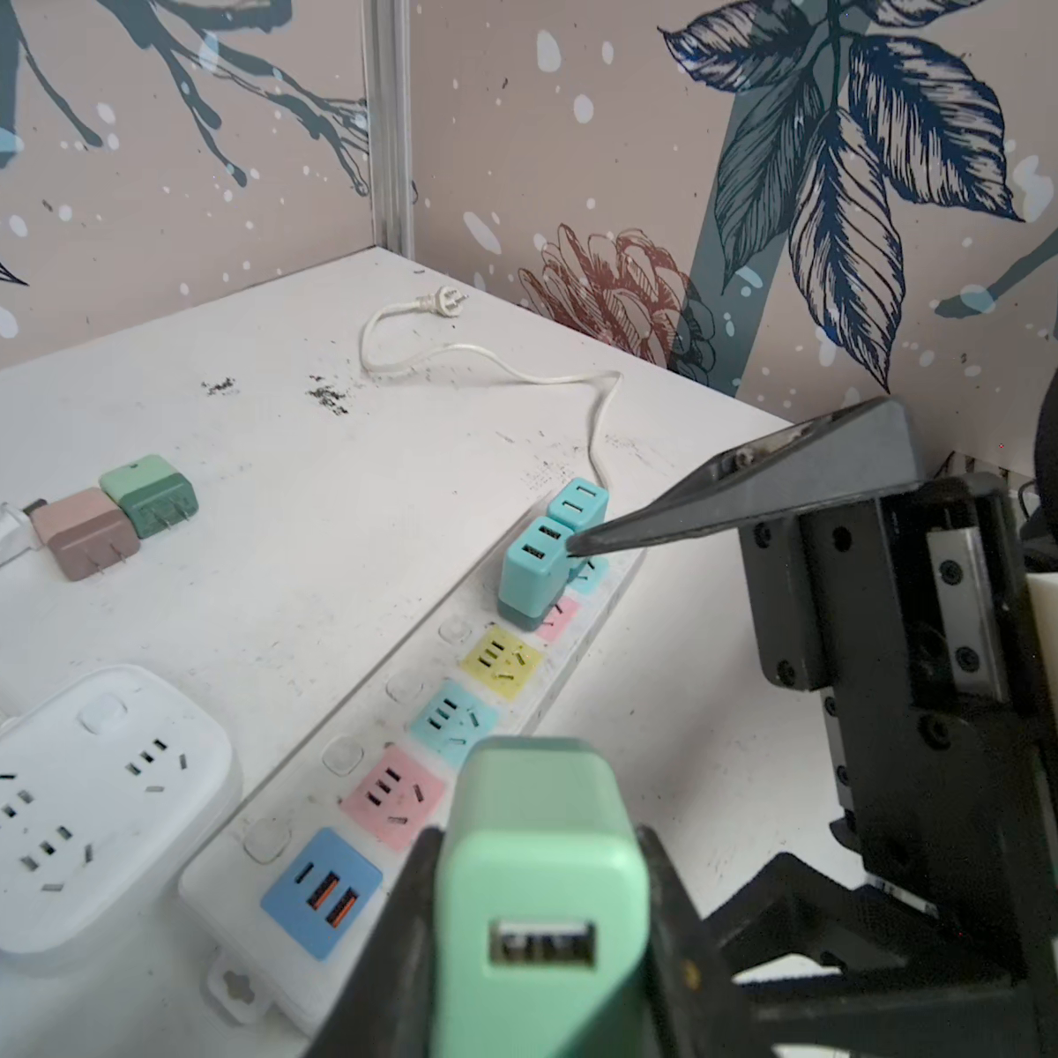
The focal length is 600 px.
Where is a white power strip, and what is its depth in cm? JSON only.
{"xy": [64, 824], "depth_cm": 23.8}
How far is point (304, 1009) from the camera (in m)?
0.207
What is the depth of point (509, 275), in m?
0.772
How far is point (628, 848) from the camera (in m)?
0.071
